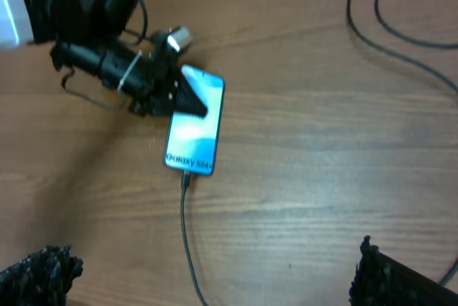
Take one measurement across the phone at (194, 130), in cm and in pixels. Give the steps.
True size ≈ 15.4 cm
Opposite edges: (188, 170), (204, 71)
Size in pixels = sqrt((204 - 188)^2 + (170 - 71)^2) = 100 px
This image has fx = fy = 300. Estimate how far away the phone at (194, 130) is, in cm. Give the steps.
Depth = focal length * true size / size in pixels = 300 * 15.4 / 100 = 46.2 cm
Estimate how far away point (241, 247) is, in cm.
40.0
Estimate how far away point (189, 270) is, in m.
0.411
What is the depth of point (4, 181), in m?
0.554
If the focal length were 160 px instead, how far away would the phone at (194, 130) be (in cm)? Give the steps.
Depth = focal length * true size / size in pixels = 160 * 15.4 / 100 = 24.6 cm
